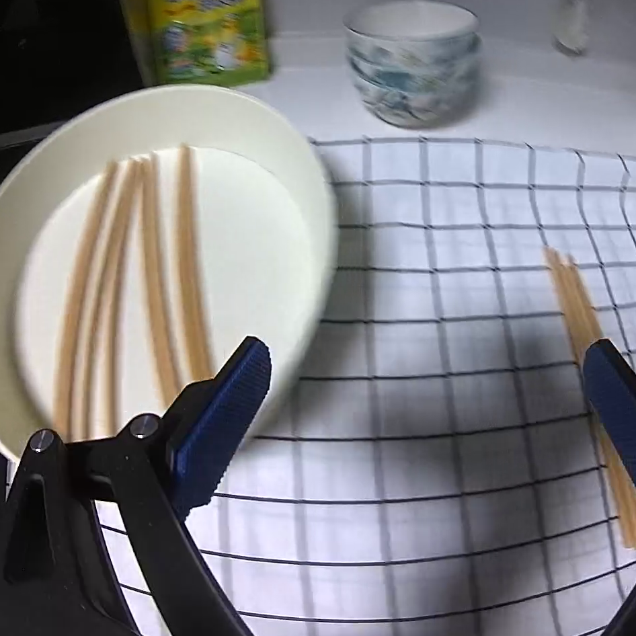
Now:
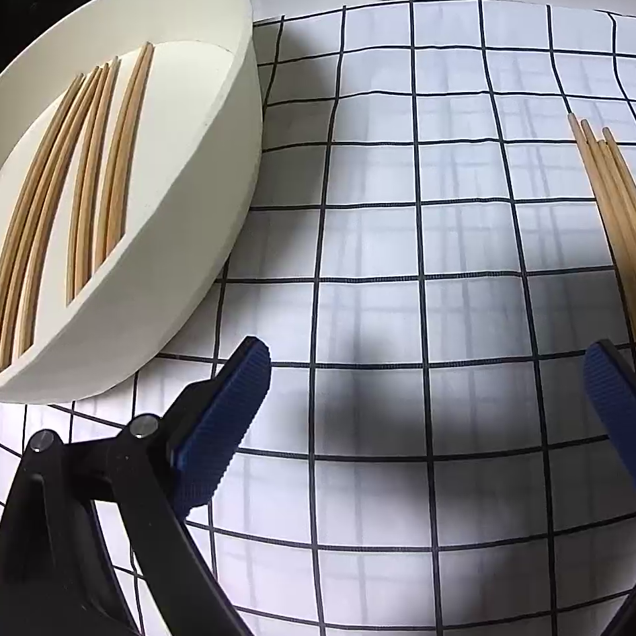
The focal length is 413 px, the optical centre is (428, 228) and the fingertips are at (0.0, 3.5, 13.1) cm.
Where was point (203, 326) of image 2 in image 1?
[282, 413]
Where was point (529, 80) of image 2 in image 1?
[515, 213]
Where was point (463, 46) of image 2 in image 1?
[464, 183]
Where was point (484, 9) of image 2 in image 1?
[481, 150]
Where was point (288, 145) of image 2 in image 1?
[333, 267]
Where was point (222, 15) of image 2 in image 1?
[262, 137]
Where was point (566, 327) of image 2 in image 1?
[546, 403]
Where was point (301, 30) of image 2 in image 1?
[329, 156]
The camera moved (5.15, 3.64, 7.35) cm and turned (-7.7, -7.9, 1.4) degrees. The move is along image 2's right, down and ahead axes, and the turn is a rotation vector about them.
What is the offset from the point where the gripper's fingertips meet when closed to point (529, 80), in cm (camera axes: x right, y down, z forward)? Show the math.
Match in image 1: (515, 213)
Lens distortion: too large to triangulate
Depth ≈ 24.7 cm
Right of the camera ≈ 6.5 cm
Down from the camera ≈ -9.5 cm
From the fingertips = (right, down, depth) − fingertips = (6.5, -9.5, 24.7) − (0.0, 3.5, 13.1) = (6.5, -13.0, 11.6) cm
If I closed now, would that point be between the fingertips? no
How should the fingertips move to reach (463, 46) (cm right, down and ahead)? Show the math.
Match in image 1: (464, 183)
Lens distortion: too large to triangulate
Depth ≈ 25.2 cm
Right of the camera ≈ 2.3 cm
Down from the camera ≈ -12.0 cm
From the fingertips = (right, down, depth) − fingertips = (2.3, -12.0, 25.2) − (0.0, 3.5, 13.1) = (2.3, -15.5, 12.1) cm
If I closed now, would that point be between the fingertips? no
